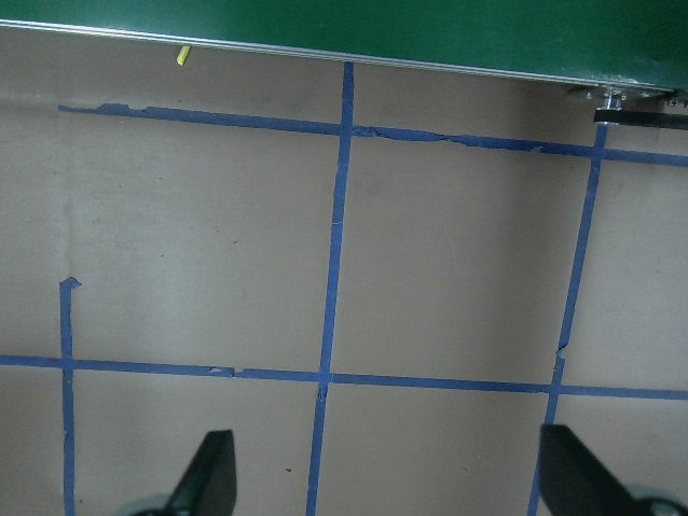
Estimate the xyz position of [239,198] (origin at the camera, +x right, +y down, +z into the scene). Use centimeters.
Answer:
(-9.5, -5.4, 45.8)

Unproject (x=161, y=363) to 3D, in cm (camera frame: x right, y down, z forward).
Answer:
(-17.7, 10.2, 48.5)

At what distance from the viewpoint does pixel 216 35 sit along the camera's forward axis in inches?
14.22

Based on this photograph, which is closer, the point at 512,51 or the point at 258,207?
the point at 512,51

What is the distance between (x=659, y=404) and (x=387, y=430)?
0.954 feet

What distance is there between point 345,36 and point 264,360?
0.991ft

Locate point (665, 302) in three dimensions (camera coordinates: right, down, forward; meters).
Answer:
(0.326, 0.045, 0.501)

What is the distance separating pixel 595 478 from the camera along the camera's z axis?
115mm

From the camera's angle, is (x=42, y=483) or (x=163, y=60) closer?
(x=163, y=60)

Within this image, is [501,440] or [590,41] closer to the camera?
[590,41]

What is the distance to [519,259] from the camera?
1.588ft

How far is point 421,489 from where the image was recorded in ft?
1.734

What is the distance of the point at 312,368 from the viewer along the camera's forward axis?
494 millimetres

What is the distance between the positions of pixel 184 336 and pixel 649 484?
0.524 m

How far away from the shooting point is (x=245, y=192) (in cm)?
45.7

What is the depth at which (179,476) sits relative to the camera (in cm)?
51.0

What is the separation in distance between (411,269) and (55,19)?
0.348 m

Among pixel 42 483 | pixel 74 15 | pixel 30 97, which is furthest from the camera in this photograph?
pixel 42 483

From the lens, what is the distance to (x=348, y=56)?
0.371 metres

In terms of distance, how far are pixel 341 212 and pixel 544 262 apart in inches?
8.05

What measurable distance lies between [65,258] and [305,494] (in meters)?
0.335

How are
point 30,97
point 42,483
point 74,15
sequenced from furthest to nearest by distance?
point 42,483 → point 30,97 → point 74,15

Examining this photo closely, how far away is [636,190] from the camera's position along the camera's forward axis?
18.75 inches
